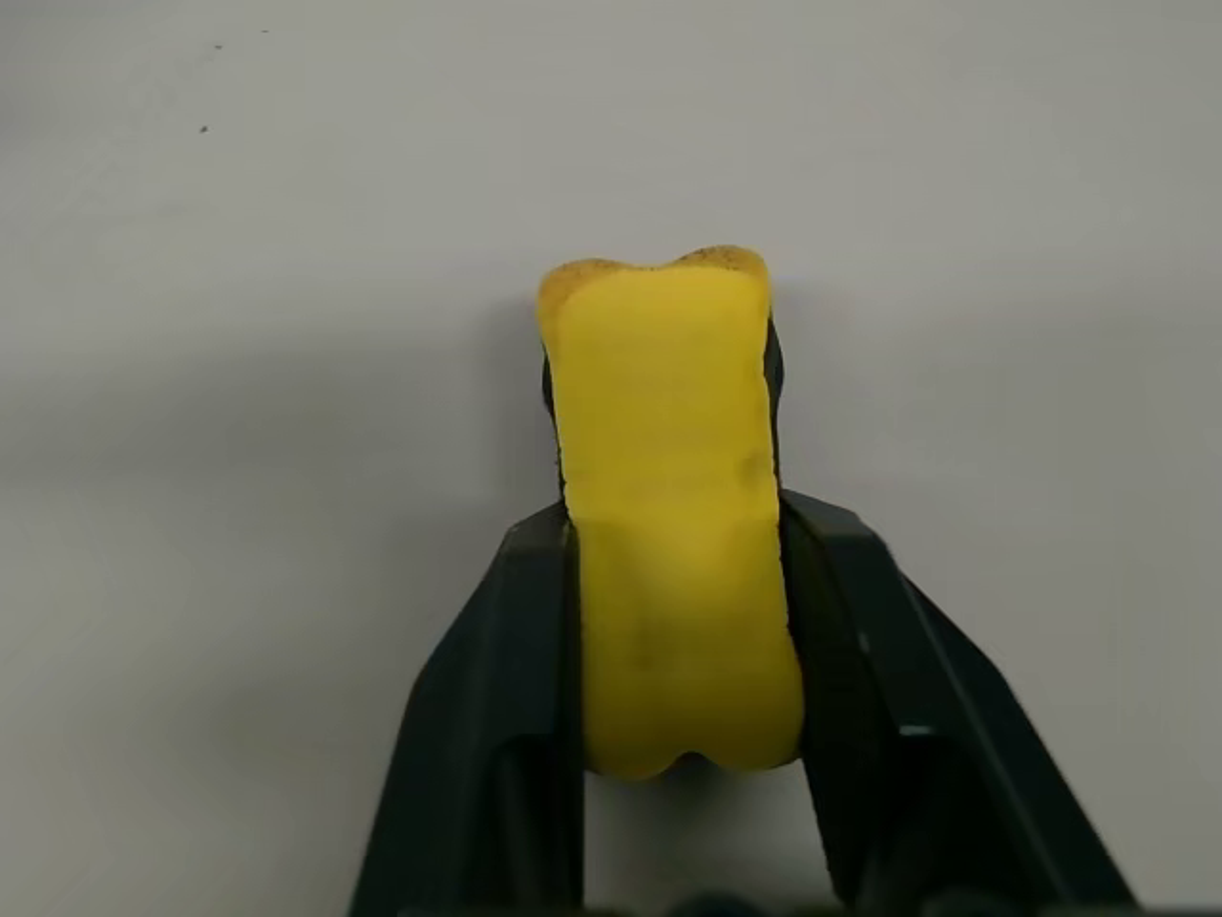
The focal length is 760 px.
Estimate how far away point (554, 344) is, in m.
0.094
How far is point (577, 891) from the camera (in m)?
0.073
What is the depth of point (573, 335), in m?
0.093
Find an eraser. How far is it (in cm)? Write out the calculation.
Pixel: (669, 516)
Endpoints: (650, 265), (691, 751)
Apparent size = √((691 - 650)² + (751 - 265)²) = 488 px
True size ≈ 5.7 cm
Depth = focal length × true size / apparent size = 760 × 5.7 / 488 = 8.9 cm
